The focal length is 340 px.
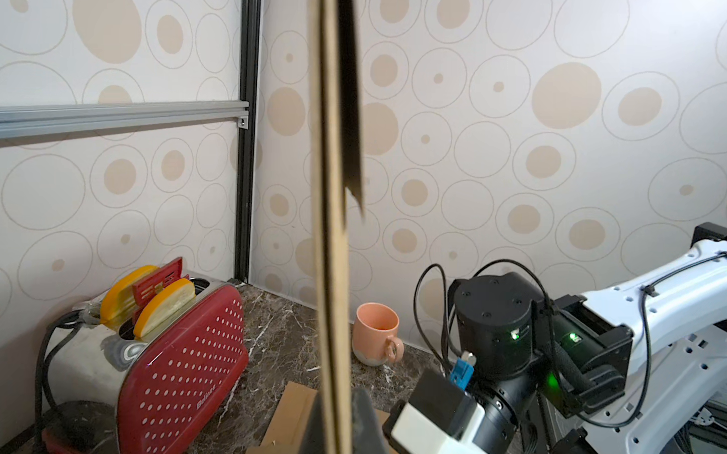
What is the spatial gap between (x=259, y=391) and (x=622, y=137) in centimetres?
77.5

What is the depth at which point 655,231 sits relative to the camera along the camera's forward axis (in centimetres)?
65.1

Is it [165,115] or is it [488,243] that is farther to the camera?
[488,243]

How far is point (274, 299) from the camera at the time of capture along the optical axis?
85.5 centimetres

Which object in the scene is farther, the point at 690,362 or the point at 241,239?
the point at 241,239

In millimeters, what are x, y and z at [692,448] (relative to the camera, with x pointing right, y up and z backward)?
(609, -386, -685)

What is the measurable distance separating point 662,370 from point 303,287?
0.717 metres

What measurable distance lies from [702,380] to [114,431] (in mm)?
702

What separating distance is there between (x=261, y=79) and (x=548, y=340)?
76.7 centimetres

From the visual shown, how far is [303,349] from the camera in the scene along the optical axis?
72.4 centimetres

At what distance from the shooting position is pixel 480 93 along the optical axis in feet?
2.179

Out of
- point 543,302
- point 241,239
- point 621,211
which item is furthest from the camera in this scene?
point 241,239

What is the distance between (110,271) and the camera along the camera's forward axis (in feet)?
1.893

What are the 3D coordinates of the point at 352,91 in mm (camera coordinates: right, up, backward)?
(-2, 23, -61)

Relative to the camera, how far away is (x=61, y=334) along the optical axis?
40.9cm

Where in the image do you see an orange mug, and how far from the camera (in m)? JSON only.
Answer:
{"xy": [376, 332], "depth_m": 0.669}

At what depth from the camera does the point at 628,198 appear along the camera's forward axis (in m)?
0.647

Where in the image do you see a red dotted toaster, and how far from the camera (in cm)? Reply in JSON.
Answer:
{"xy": [176, 374], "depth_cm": 44.1}

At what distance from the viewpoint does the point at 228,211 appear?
2.804 ft
